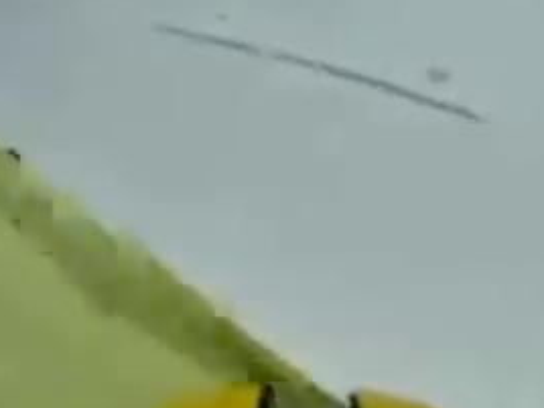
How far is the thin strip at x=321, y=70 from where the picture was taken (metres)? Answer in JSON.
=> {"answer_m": 0.301}
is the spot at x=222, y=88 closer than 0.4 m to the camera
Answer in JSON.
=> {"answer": true}
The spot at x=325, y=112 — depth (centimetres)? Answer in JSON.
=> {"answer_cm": 26.1}
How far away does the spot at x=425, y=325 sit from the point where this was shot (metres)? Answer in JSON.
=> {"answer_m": 0.158}
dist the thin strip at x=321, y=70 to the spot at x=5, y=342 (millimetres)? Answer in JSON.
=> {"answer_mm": 266}
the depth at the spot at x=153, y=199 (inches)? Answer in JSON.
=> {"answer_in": 8.3}
